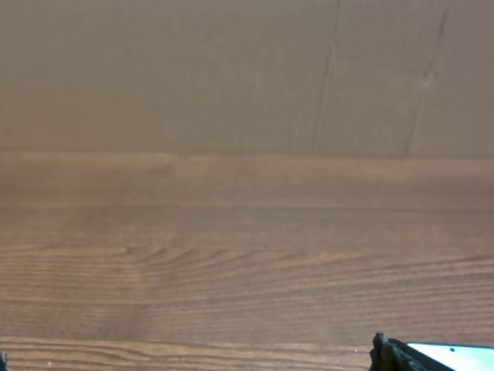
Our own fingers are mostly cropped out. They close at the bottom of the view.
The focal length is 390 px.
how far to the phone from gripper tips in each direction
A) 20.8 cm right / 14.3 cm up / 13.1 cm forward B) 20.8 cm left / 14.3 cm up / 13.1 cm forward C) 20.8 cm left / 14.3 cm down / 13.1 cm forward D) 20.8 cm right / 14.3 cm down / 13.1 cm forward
D
